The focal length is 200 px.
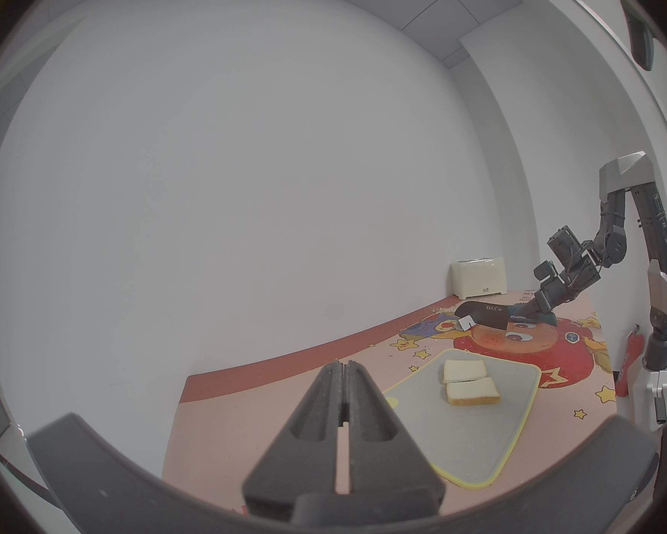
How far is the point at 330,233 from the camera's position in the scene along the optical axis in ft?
1.763

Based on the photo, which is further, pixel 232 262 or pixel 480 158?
pixel 480 158

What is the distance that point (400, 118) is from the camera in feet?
2.341

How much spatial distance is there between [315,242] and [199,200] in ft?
0.989

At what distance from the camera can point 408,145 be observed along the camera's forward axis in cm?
72.3

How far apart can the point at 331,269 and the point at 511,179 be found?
1545 millimetres

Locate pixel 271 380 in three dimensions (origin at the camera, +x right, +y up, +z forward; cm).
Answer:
(-12.5, -22.7, 35.6)

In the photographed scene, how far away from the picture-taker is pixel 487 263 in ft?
2.271

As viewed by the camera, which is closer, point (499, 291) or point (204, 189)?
point (204, 189)

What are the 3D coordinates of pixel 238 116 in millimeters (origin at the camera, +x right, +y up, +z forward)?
(-257, 404, 420)

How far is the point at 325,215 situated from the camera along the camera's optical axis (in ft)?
1.743

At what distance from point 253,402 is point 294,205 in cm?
44.2

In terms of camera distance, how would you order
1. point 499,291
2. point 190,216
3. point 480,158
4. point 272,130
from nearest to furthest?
1. point 190,216
2. point 272,130
3. point 499,291
4. point 480,158

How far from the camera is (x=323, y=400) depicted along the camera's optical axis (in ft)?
0.201

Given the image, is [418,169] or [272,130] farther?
[418,169]

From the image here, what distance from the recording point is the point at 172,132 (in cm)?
34.4

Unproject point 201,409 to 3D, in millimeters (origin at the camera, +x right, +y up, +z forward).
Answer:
(-223, -242, 253)

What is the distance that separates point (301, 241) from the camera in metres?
0.497

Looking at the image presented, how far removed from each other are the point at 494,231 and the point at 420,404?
4.579 feet

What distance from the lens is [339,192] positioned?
556 mm

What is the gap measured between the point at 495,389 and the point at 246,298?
1.614 feet

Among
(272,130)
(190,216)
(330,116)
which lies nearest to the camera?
(190,216)

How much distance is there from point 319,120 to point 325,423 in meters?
0.701
